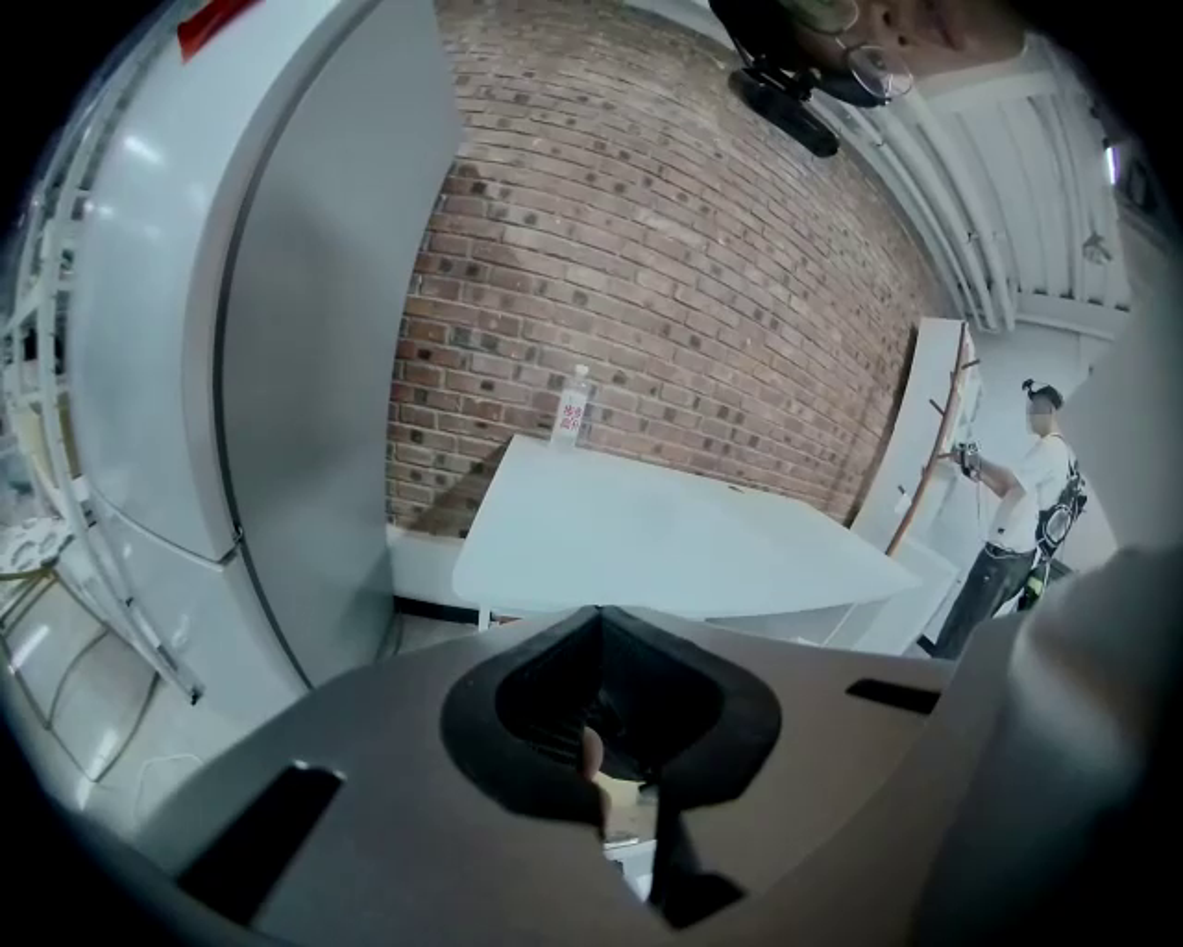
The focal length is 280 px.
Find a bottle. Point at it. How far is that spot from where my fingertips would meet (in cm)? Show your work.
Where the fingertips would meet: at (612, 603), depth: about 11.0 cm
Bottle: at (564, 431), depth: about 67.4 cm
Forward = object depth - fingertip depth = 67.4 - 11.0 = 56.4 cm
Right of the fingertips: about -7.9 cm
Down from the fingertips: about -15.8 cm
Straight-line distance = sqrt(forward^2 + right^2 + down^2) = sqrt(56.4^2 + (-7.9)^2 + (-15.8)^2) = 59.1 cm
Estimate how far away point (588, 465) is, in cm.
67.8
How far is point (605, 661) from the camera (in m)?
0.092
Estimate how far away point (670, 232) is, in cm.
62.4
